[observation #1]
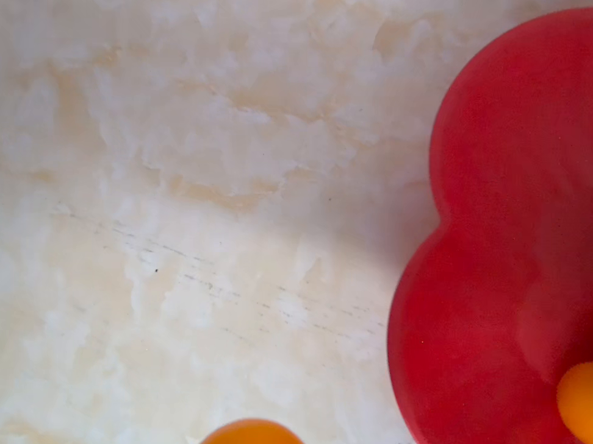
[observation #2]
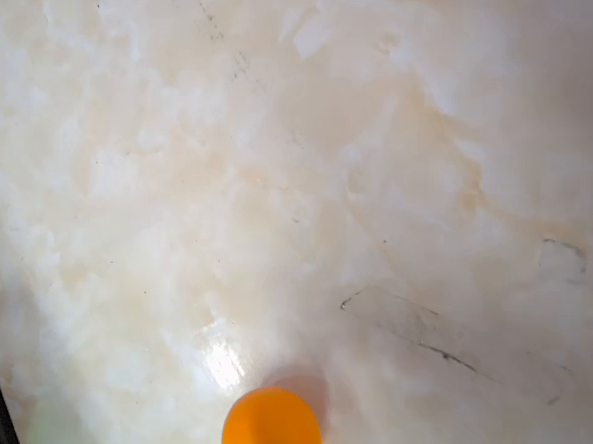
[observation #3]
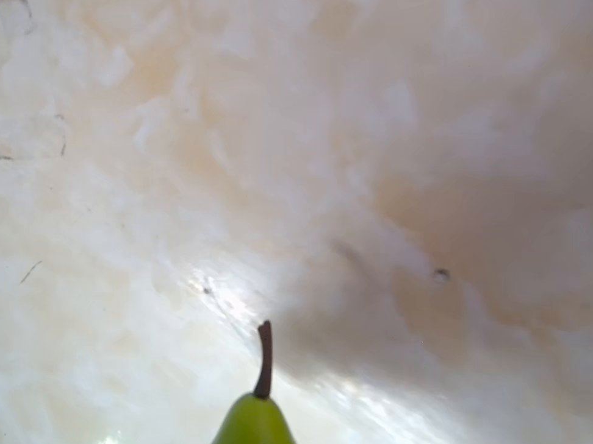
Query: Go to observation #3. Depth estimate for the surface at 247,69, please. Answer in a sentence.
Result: Seen from the camera, the surface at 247,69 lies at a depth of 11.0 cm.
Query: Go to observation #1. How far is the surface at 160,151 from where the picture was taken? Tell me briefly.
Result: The depth of the surface at 160,151 is 21.6 cm.
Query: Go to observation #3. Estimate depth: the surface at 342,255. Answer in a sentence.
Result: The estimated depth of the surface at 342,255 from the camera is 11.3 cm.
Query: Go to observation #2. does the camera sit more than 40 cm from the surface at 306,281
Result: no
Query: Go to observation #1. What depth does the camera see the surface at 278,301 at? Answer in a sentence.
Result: From where the picture was taken, the surface at 278,301 is about 19.7 cm away.
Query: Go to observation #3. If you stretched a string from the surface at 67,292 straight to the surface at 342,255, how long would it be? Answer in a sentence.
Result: The direct distance between the surface at 67,292 and the surface at 342,255 works out to 9.6 cm.
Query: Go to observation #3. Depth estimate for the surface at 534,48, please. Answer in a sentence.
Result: The distance from the camera to the surface at 534,48 is 9.7 cm.
